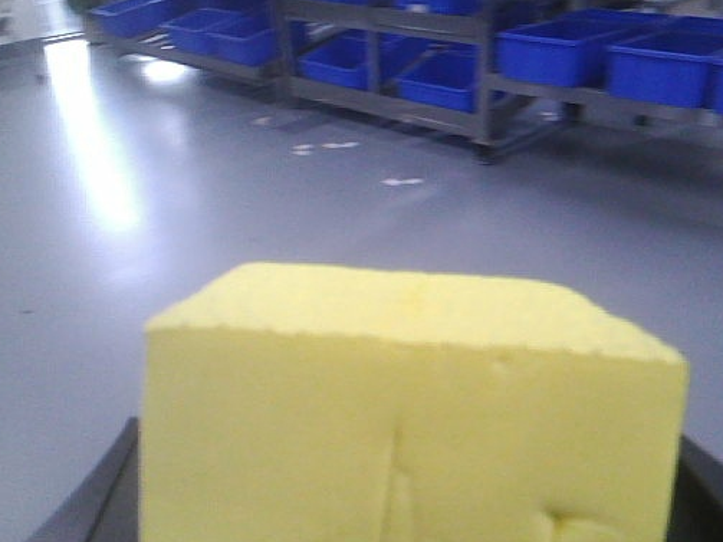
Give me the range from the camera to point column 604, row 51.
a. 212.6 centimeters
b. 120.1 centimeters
a.

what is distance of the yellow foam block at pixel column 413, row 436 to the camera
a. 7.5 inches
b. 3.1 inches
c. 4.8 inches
b.

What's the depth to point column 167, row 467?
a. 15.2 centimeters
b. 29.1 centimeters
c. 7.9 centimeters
c.

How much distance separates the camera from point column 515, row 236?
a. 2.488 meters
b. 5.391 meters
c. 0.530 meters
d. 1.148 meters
a.

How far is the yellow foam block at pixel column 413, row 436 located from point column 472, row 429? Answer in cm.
0.7 centimeters

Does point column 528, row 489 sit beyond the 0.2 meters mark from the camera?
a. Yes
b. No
b.

